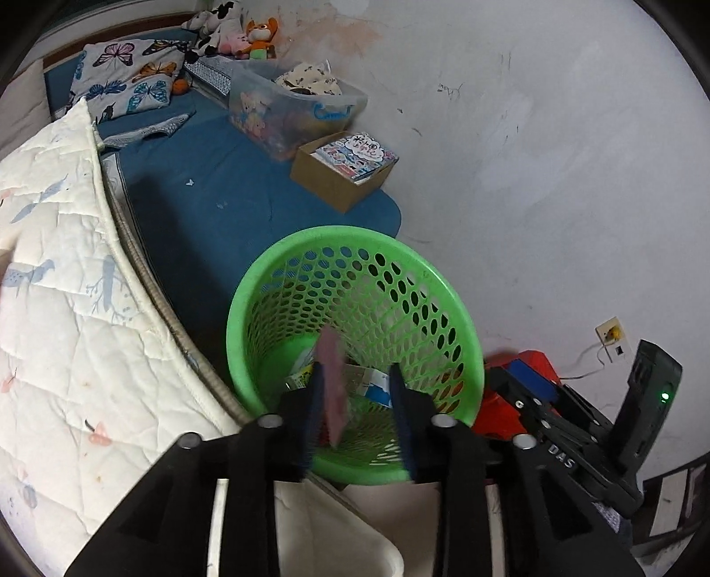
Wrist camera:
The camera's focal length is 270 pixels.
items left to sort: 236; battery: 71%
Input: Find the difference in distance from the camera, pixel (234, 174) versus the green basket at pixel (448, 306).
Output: 0.324 m
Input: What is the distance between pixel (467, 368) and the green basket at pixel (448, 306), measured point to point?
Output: 0.080 m
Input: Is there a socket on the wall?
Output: Yes, there is an outlet on the wall at the right.
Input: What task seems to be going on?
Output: The gripper seems to be putting a pinkish item into the green basket or taking it out.
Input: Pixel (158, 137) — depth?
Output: 0.612 m
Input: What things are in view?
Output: There is a green basket, a quilted bed, a butterfly-patterned pillow, stuffed toys, a clear plastic bin, a cardboard box, a wall outlet and a black gripper.
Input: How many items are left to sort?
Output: 236 items
